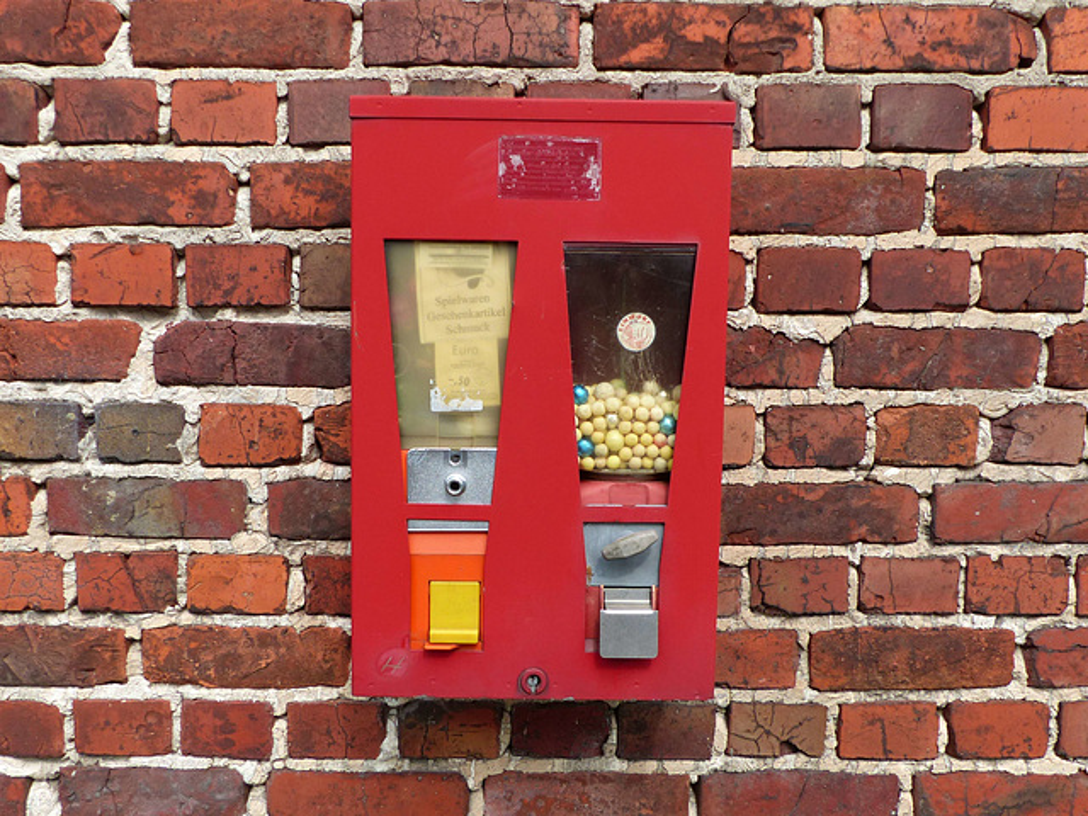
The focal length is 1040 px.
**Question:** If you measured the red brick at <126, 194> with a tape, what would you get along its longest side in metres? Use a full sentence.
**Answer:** The estimated length of the red brick at <126, 194> is 0.250 metres.

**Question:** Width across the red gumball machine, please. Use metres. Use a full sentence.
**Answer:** Side to side, the width of the red gumball machine is about 0.367 metres.

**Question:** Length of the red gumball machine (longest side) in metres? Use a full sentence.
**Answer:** The object referred to as the red gumball machine is roughly 0.601 metres long.

